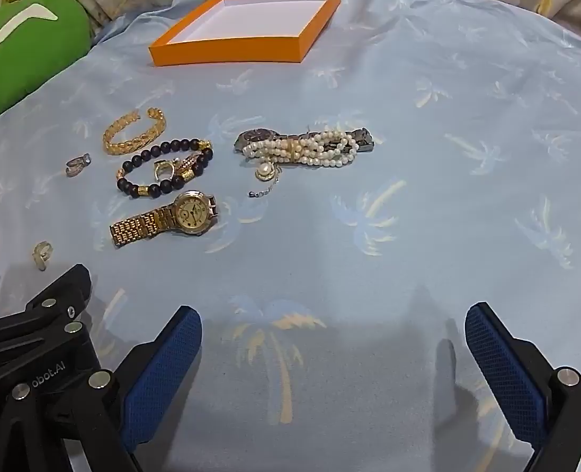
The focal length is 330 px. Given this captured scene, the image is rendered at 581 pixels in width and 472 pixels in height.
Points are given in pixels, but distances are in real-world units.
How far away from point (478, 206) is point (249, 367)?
0.146 m

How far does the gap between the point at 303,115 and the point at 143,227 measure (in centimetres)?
14.2

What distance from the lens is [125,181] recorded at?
20.0cm

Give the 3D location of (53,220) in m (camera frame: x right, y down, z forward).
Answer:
(-0.174, -0.008, 0.193)

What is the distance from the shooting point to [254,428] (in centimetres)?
10.7

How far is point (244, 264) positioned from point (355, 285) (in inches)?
2.08

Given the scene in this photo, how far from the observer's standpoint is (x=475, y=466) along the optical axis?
8.4 centimetres

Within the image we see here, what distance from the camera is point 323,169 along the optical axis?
0.195m

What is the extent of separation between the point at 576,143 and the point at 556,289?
0.576 feet

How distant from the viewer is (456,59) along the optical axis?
0.305m

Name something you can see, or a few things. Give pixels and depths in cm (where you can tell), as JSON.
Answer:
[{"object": "gold cuff bracelet", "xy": [135, 131]}, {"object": "green cushion", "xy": [15, 51]}, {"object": "gold watch", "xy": [165, 217], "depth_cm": 17.0}, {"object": "empty orange box", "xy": [247, 45], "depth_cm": 30.6}, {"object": "pale stone", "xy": [42, 256]}, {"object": "black bead bracelet", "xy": [162, 170]}]

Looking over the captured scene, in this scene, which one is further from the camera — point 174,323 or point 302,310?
point 302,310

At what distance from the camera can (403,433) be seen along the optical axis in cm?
9.9

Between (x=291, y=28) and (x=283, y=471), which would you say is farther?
(x=291, y=28)

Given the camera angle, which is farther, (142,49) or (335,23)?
(142,49)

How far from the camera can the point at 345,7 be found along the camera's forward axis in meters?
0.389

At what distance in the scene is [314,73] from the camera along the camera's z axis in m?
0.286

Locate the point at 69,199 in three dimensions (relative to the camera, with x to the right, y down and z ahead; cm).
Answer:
(-16.7, -2.4, 20.5)
